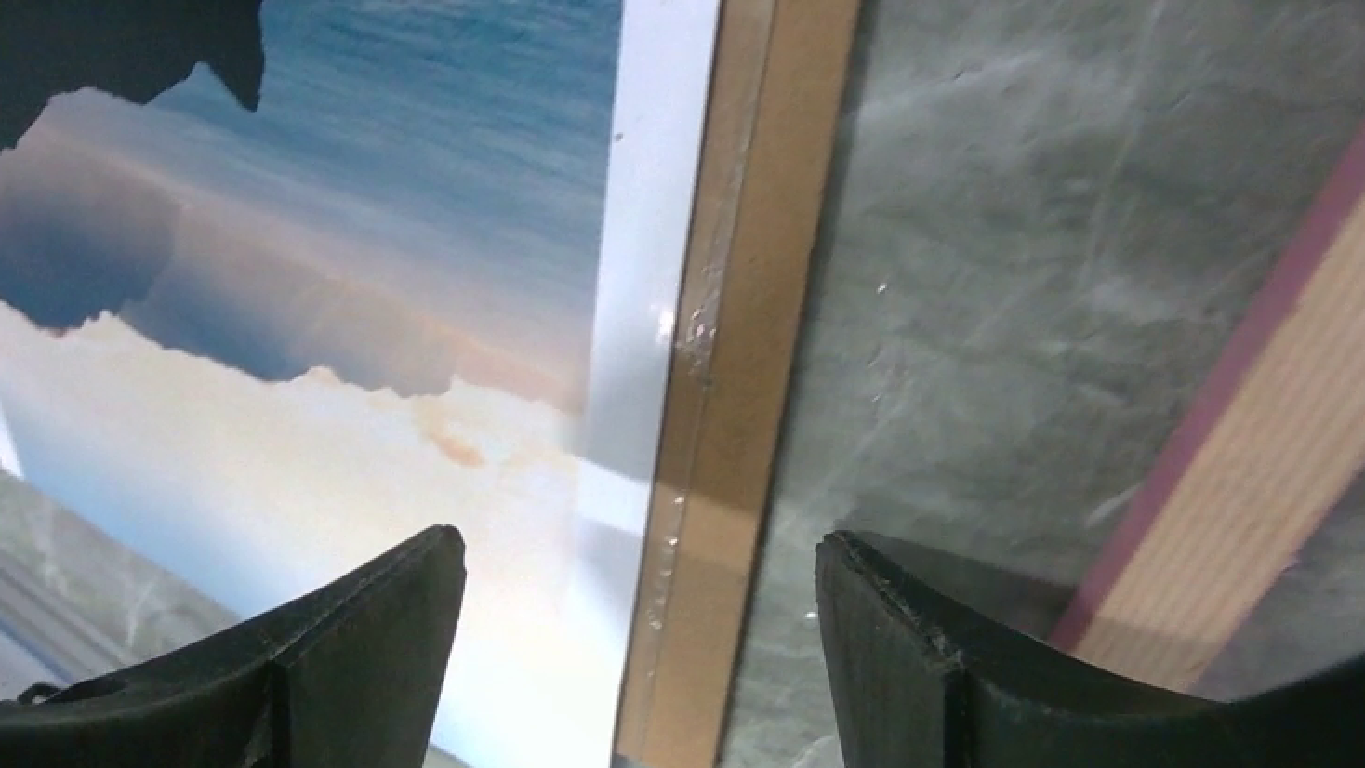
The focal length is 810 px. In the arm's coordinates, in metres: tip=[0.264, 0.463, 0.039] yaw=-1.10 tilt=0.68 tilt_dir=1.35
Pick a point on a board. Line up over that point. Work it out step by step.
Board: at (733, 410)
Where the gripper would land: (694, 498)
Error right in the image ≈ 0.008 m
Error up in the image ≈ 0.022 m
Image right, in the arm's axes = (cos(yaw), sin(yaw)) = (cos(-1.10), sin(-1.10)) = (0.454, -0.891)
Image up, in the arm's axes = (-sin(yaw), cos(yaw)) = (0.891, 0.454)
Move = error right × image right + error up × image up = 0.008 × (0.454, -0.891) + 0.022 × (0.891, 0.454) = (0.023, 0.003) m
New position = tip + move = (0.264, 0.463) + (0.023, 0.003) = (0.287, 0.466) m
Length of the move = √(0.023² + 0.003²) = 0.023 m
Lined up before the move (within 0.02 m)? 0.023 ≥ 0.02, so no
